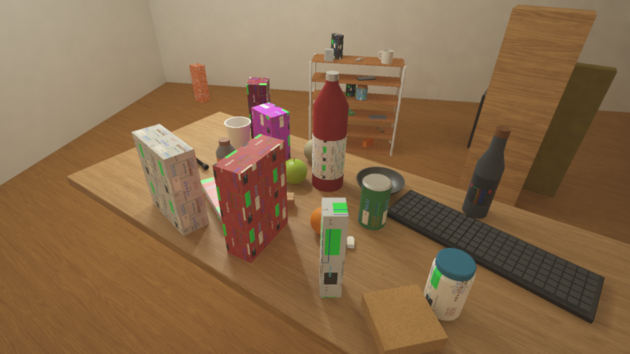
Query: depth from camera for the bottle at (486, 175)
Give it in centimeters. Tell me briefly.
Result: Approximately 77.5 cm.
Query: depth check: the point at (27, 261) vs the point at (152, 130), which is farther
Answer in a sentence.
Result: The point at (27, 261) sits farther back.
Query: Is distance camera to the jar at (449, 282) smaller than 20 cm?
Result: No.
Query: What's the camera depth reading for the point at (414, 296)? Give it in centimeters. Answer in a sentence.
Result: It's 60.6 cm away.
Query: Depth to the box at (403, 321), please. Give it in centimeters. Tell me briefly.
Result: 56.5 cm.
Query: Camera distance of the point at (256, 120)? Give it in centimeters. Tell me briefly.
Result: Looks like 101.1 cm.
